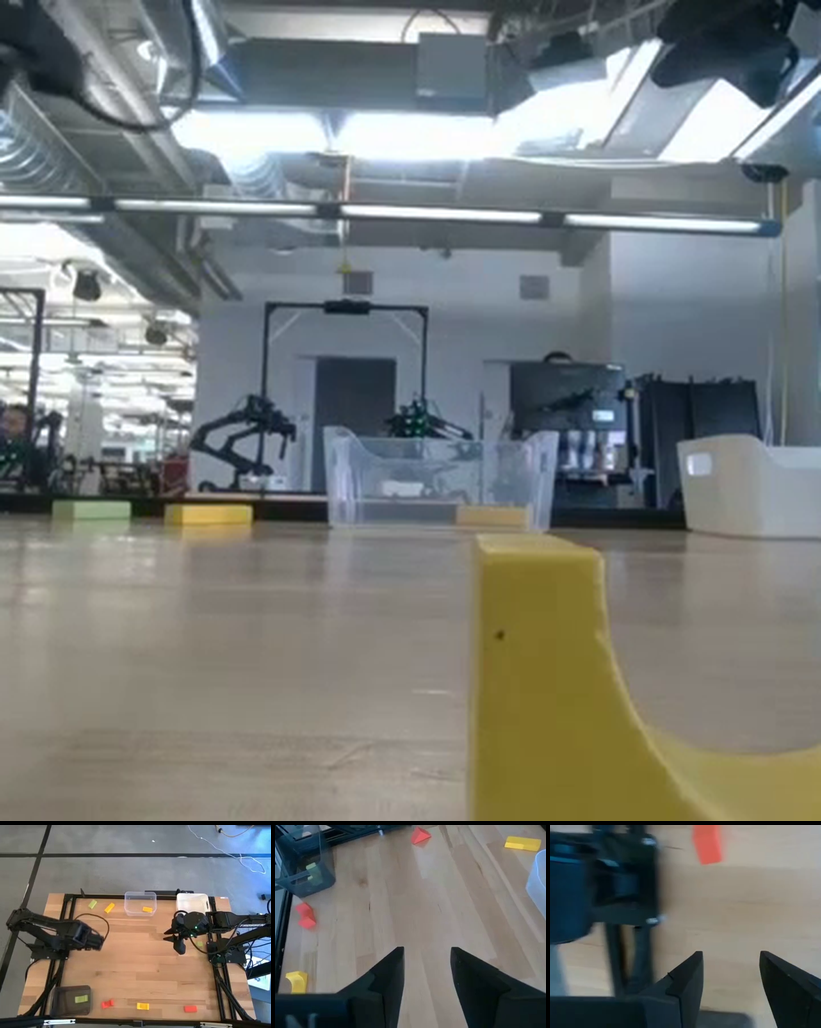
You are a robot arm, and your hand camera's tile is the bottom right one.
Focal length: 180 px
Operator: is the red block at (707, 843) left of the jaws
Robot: Yes
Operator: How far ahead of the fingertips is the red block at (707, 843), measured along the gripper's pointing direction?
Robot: Something like 168 mm.
